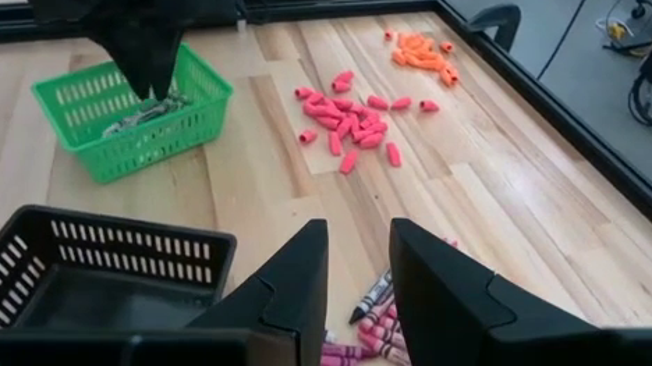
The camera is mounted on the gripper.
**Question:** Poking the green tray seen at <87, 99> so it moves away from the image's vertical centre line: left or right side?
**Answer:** Right.

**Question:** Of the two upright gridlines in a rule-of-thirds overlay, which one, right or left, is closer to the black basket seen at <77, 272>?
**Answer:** Left.

